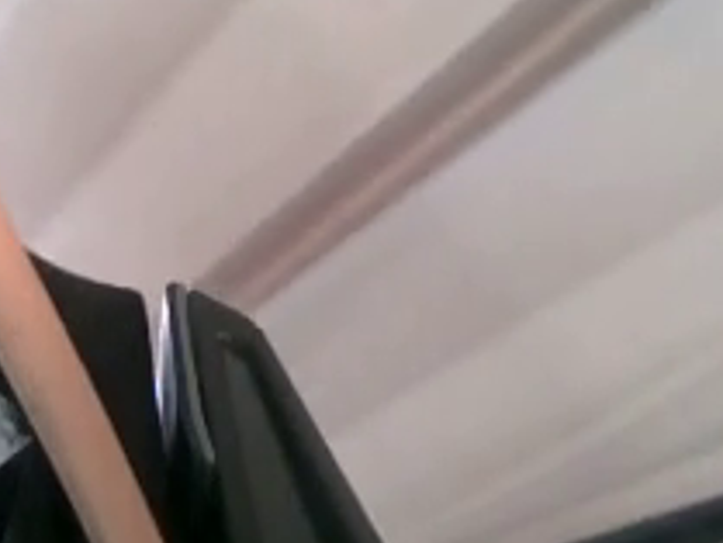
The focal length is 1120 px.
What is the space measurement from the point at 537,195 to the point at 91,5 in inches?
17.28

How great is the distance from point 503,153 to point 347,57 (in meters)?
0.146

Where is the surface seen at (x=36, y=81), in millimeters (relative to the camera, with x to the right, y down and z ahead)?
(-322, -193, 1100)

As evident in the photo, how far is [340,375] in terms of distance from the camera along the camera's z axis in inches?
42.28

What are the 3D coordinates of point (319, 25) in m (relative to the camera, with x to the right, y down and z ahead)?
(-0.038, -0.199, 0.949)

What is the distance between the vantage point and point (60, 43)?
106.7 centimetres

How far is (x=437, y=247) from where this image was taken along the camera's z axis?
97.9 cm

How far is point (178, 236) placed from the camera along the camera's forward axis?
110.2 cm

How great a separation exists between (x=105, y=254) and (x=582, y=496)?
0.510 metres

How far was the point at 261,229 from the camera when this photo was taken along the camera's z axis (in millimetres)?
1059

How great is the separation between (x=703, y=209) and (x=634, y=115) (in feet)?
0.261

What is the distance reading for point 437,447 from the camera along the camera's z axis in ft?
3.442

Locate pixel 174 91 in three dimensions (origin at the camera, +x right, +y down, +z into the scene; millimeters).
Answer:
(-172, -166, 1037)

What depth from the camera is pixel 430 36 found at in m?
0.913

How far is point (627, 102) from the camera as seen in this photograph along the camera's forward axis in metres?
0.863

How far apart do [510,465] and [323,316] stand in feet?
0.680

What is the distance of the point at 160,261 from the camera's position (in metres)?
1.126
